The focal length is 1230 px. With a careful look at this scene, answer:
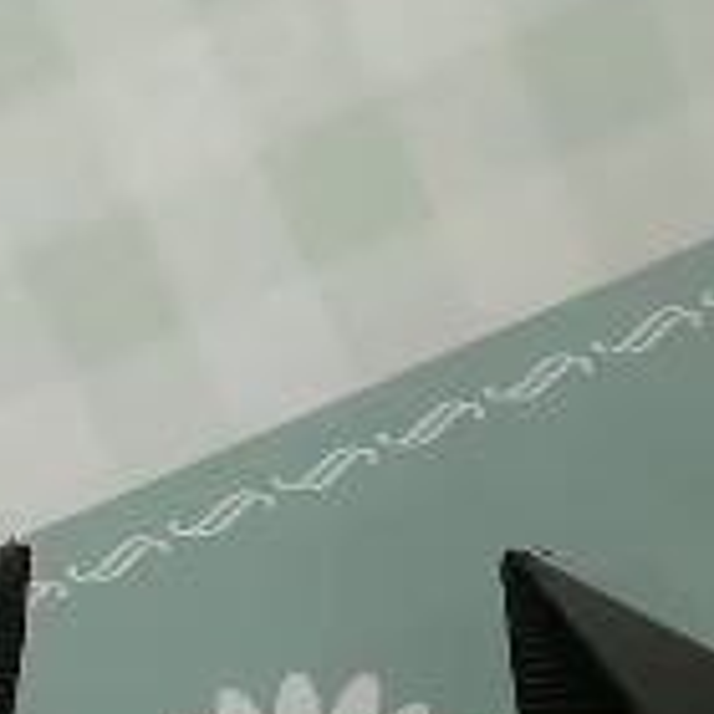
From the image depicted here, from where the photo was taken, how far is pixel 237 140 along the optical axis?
1.172ft

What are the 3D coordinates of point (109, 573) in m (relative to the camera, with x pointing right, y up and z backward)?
(-0.076, -0.067, -0.371)

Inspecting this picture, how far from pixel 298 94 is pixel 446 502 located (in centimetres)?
13.0

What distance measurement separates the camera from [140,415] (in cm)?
36.5

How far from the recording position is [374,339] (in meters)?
0.368

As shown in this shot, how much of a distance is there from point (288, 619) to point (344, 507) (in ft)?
0.130

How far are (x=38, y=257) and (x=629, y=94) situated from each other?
17.9cm

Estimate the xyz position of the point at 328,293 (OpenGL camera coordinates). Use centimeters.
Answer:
(-0.8, 1.9, -36.5)

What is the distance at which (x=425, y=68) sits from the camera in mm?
359

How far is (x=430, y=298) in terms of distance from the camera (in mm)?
368

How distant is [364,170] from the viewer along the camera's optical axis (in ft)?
1.185

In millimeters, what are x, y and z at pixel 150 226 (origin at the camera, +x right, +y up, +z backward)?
(-61, 38, -358)

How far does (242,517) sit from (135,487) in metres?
0.034

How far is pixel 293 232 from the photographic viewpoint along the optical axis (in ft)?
1.187

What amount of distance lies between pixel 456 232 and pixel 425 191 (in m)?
0.015

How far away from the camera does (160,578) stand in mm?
372

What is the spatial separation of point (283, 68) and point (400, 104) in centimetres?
3.5

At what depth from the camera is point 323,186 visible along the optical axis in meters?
0.361
